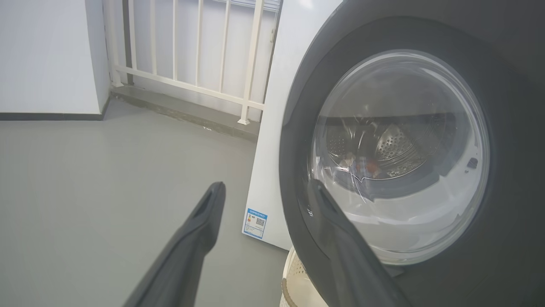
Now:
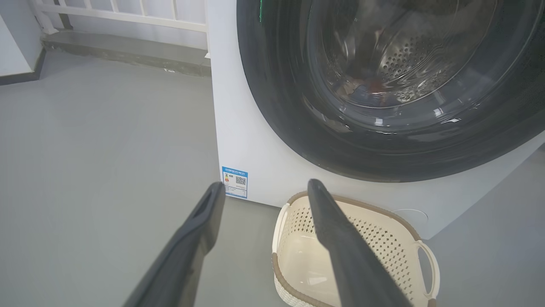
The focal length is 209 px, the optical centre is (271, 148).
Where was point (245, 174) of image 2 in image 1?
[265, 216]
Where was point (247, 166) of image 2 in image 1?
[268, 210]
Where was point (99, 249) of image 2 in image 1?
[139, 263]
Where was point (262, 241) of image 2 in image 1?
[271, 278]
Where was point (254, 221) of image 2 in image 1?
[266, 260]
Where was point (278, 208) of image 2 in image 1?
[286, 251]
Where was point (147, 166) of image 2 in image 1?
[182, 202]
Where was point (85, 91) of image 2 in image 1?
[137, 135]
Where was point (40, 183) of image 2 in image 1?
[96, 203]
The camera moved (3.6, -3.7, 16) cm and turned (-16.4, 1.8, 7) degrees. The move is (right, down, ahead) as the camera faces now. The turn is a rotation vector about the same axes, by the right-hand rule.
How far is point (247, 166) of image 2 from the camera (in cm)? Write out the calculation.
Same point in image 1: (268, 210)
Lens distortion: small
Without the rotation = (268, 210) rotated by (16.4, -1.8, -7) degrees = (265, 149)
Shift in x = 265 - 247 = 18 px
Pixels from centre = 265 - 271 = -6 px
Depth = (focal length · move right - pixels from centre · move ahead) / shift = (209 · 3.6 - (-6) · 16) / 18 = (752.4 - (-96)) / 18 = 848.4 / 18 = 47.1 cm
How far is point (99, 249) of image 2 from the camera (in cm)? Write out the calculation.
Same point in image 1: (139, 263)
Lens distortion: too large to triangulate
Depth by eye ≈ 43.5 cm
